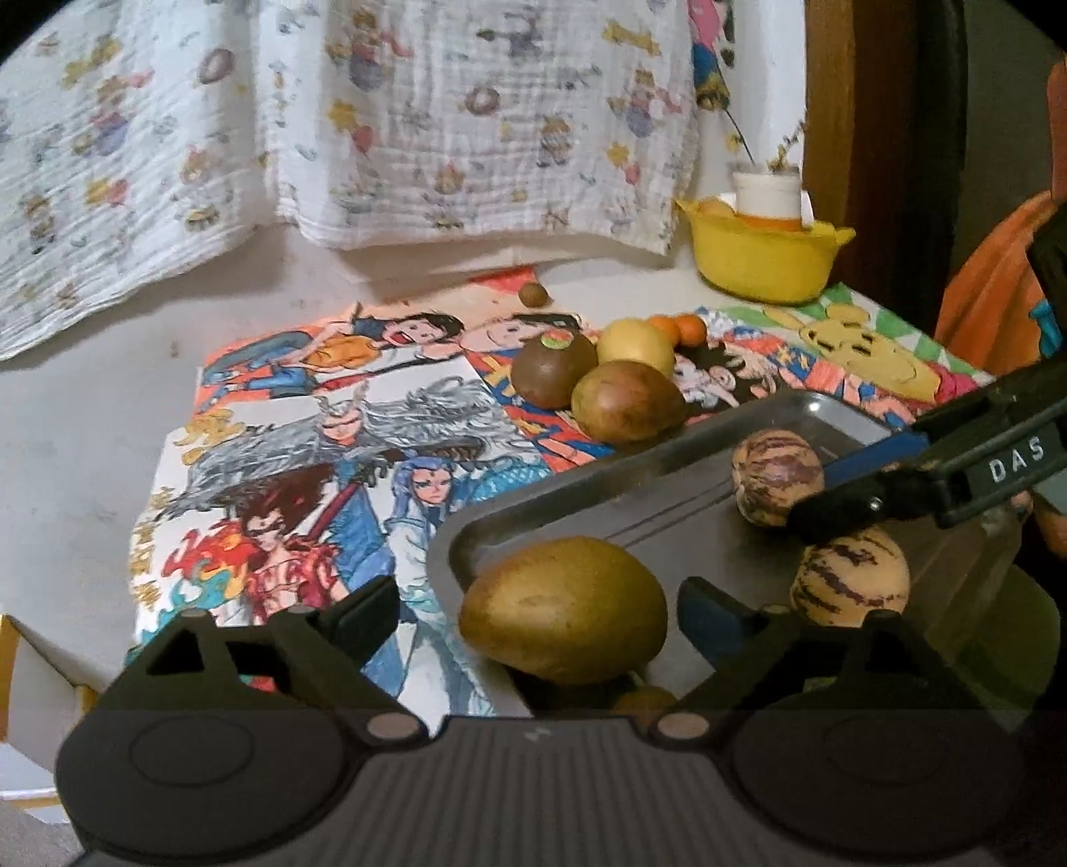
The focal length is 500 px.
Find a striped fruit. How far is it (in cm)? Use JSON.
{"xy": [775, 467], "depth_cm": 21.4}
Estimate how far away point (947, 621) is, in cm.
17.1
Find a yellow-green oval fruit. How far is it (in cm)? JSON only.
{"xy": [572, 612], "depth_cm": 15.1}
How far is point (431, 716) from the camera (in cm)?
16.8
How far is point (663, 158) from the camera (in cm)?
48.9
